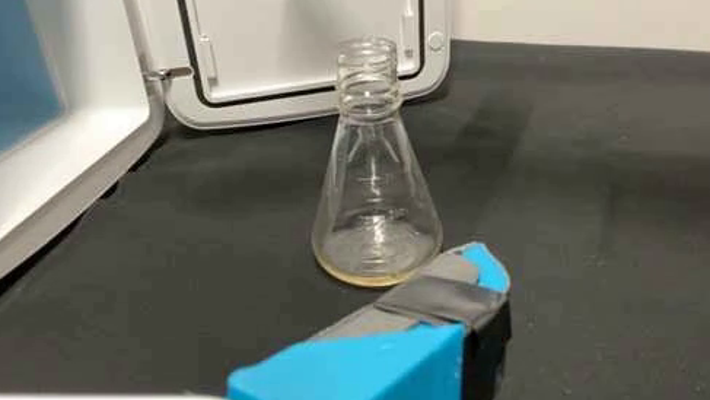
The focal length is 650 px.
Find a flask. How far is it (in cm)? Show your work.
Pixel: (376, 225)
Endpoints: (376, 38), (376, 286)
Size in the image = 286 - 38 = 248 px
True size ≈ 13.6 cm
Depth = focal length · true size / size in the image = 650 · 13.6 / 248 = 35.6 cm
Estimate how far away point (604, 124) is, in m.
0.565
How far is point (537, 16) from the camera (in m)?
0.751
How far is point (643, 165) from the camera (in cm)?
49.5
